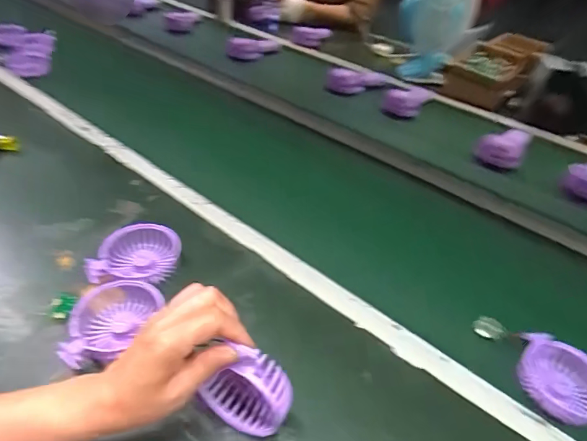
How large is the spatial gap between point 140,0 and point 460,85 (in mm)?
1107

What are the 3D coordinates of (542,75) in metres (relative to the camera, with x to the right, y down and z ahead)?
(0.564, -0.329, 0.911)

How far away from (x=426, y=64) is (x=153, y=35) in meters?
0.828

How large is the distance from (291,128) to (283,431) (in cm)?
75.8

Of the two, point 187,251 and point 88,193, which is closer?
point 187,251

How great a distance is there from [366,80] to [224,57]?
428 millimetres

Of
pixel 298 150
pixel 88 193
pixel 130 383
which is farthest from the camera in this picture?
pixel 298 150

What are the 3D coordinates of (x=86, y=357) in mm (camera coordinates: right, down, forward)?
(-206, 137, 400)

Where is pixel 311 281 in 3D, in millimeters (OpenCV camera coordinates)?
(24, 80, 527)

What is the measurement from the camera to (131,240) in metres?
0.532

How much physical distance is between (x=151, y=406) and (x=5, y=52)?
3.807 ft

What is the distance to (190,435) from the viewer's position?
1.260 ft

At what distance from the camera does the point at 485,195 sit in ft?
2.466

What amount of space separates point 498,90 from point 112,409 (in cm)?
113.0

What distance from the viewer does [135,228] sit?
0.525 meters

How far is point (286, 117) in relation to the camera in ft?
3.104

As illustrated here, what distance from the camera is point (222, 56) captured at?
1186mm

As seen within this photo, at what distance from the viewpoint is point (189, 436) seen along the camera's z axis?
15.09 inches

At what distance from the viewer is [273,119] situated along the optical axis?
1.012 metres

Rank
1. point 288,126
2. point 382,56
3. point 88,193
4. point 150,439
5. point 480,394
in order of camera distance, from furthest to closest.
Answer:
point 382,56 → point 288,126 → point 88,193 → point 480,394 → point 150,439

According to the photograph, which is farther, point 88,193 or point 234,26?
point 234,26

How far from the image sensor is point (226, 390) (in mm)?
393

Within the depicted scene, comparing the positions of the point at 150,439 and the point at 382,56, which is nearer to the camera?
the point at 150,439
